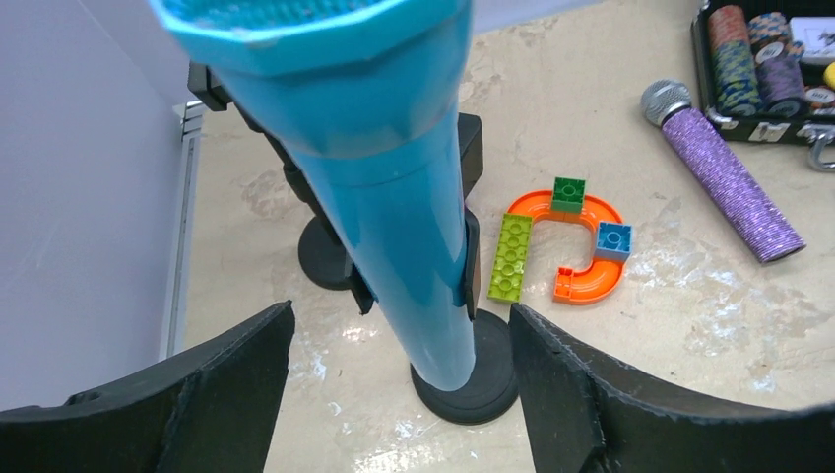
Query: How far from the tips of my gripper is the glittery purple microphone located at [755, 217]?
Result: 16.6 in.
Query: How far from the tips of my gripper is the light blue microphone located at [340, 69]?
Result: 4.1 in.
